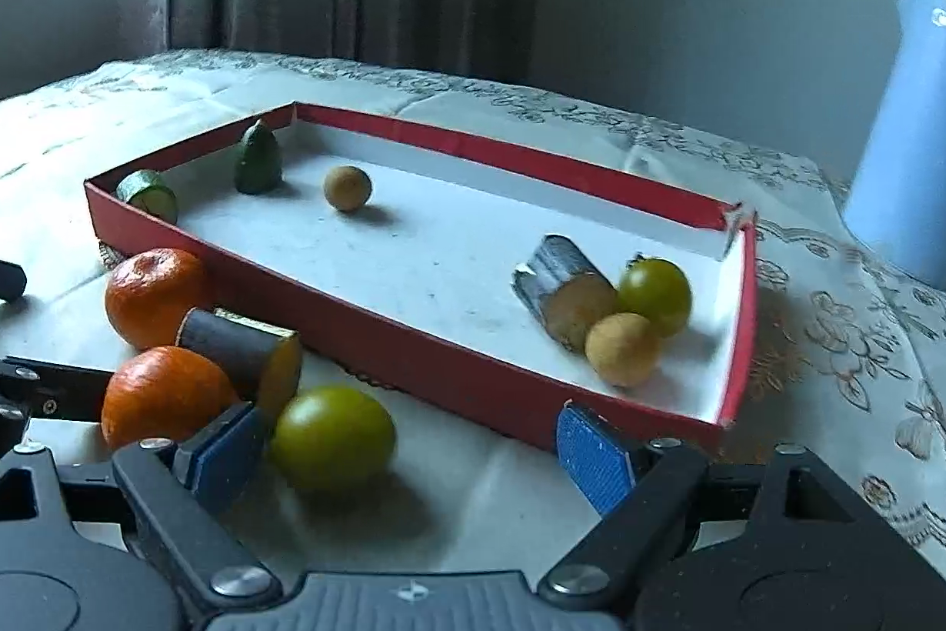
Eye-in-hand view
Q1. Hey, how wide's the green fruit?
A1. The green fruit: about 3.5 centimetres.

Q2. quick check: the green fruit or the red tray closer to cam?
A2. the green fruit

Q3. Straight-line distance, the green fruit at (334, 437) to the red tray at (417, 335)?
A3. About 4.5 centimetres, straight-line.

